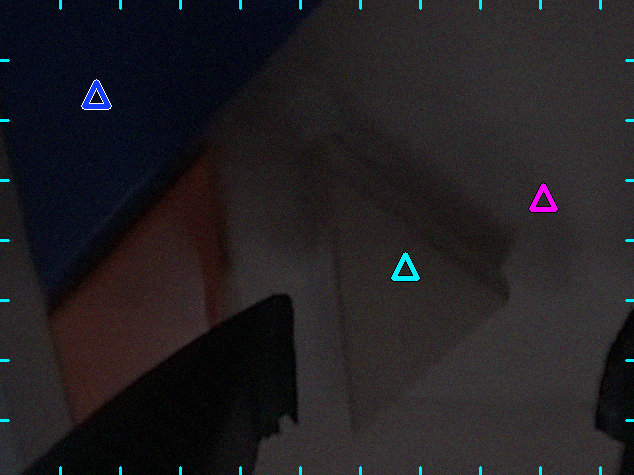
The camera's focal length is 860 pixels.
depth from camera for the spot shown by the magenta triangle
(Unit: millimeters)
Roughly 121 millimeters from the viewpoint.
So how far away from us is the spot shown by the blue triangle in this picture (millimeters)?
Around 110 millimeters.
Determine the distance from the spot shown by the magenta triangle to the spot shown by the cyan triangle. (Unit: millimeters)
Roughly 22 millimeters.
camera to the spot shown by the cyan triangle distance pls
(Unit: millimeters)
123 millimeters or so.
